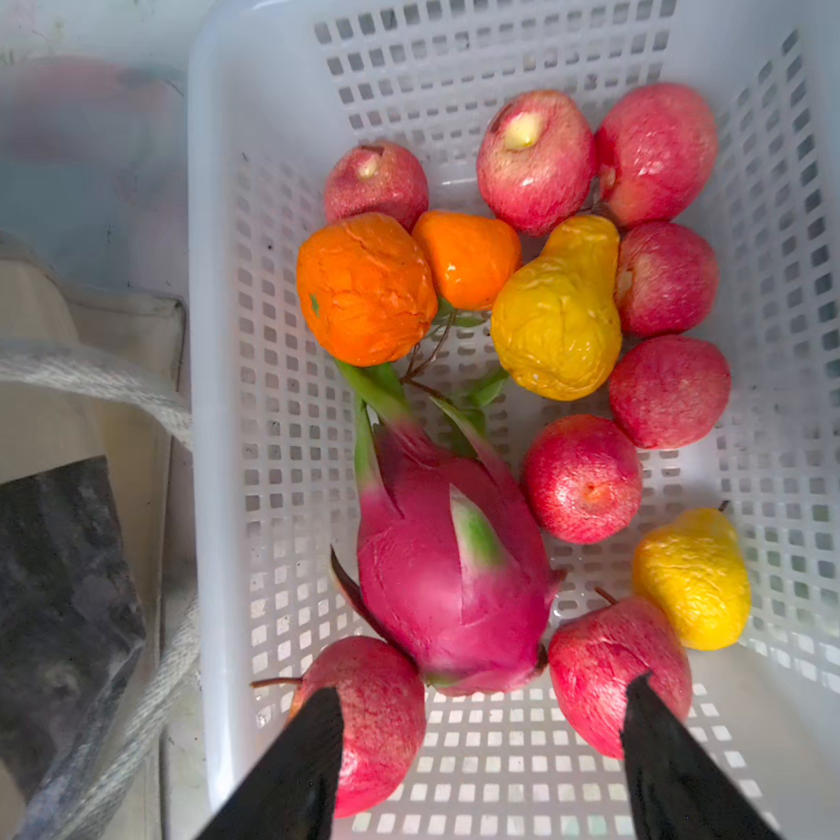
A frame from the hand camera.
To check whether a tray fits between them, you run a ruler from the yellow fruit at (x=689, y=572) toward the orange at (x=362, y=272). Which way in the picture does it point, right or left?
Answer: left
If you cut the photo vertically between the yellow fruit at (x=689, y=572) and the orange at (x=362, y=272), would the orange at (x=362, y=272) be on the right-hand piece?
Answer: no
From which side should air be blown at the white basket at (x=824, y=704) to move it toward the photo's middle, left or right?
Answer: right
